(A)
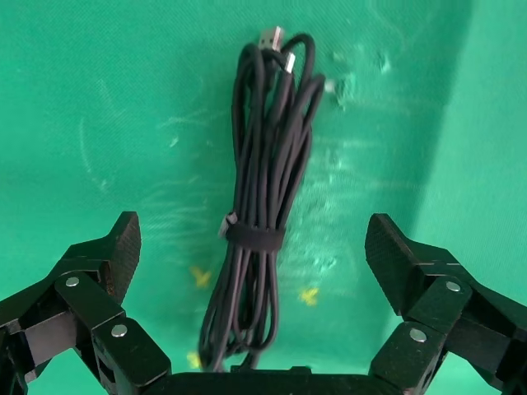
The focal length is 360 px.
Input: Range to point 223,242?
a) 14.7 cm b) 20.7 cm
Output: b)
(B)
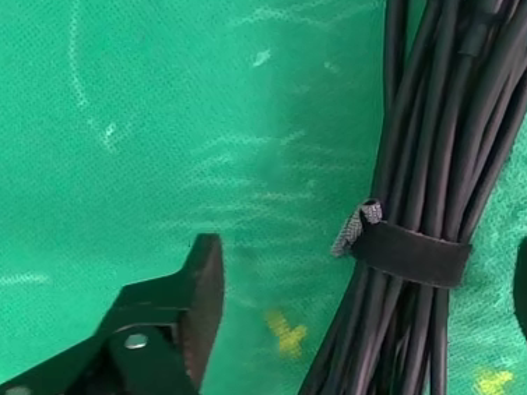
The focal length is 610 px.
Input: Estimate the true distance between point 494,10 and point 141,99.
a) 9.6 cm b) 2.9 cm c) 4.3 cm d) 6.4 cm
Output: a)
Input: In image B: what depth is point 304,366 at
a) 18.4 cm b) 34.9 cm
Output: a)
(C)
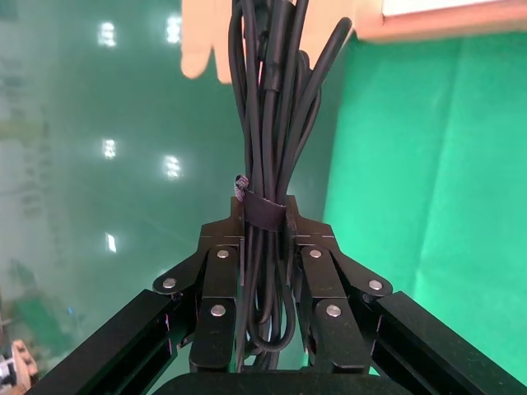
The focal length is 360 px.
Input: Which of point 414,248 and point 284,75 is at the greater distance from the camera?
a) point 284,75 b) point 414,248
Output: b)
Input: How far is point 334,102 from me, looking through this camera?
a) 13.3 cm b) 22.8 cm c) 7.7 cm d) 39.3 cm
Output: d)
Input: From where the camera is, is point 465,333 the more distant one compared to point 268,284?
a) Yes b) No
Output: a)
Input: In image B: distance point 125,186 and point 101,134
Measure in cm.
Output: 1.6 cm
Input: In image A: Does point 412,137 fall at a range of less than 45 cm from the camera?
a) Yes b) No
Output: a)
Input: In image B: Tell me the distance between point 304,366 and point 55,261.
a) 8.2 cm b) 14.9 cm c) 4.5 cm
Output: a)
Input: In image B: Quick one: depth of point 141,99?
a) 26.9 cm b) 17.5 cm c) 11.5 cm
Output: b)
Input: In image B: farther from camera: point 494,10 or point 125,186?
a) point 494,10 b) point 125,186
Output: b)
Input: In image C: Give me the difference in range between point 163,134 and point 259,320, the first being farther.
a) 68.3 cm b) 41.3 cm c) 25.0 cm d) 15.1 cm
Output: b)
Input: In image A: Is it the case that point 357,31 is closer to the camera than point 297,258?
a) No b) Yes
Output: b)
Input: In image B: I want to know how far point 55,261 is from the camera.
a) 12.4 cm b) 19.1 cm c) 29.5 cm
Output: b)
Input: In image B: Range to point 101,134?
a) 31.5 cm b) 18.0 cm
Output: b)
